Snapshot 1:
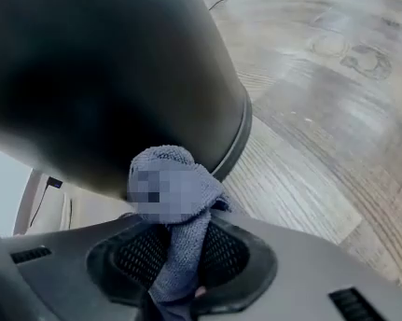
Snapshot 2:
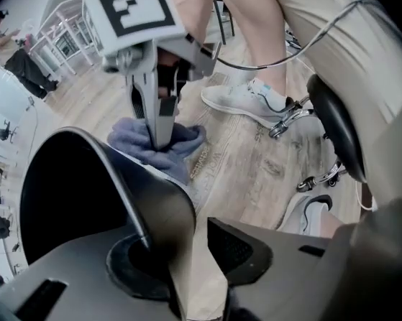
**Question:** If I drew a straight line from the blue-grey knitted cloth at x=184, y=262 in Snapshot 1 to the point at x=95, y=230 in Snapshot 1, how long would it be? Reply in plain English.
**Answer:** The direct distance between the blue-grey knitted cloth at x=184, y=262 in Snapshot 1 and the point at x=95, y=230 in Snapshot 1 works out to 6.4 centimetres.

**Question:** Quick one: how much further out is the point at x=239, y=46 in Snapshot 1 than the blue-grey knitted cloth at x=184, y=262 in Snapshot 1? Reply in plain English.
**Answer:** The distance from the camera to the point at x=239, y=46 in Snapshot 1 minus the distance to the blue-grey knitted cloth at x=184, y=262 in Snapshot 1 comes out to 10.3 centimetres.

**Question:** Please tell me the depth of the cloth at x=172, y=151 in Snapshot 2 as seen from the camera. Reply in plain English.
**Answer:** The cloth at x=172, y=151 in Snapshot 2 is at a depth of 16.4 centimetres.

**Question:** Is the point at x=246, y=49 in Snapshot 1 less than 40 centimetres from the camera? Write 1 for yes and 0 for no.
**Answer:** 1

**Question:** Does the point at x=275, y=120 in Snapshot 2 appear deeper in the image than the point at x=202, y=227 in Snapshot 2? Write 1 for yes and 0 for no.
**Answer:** 1

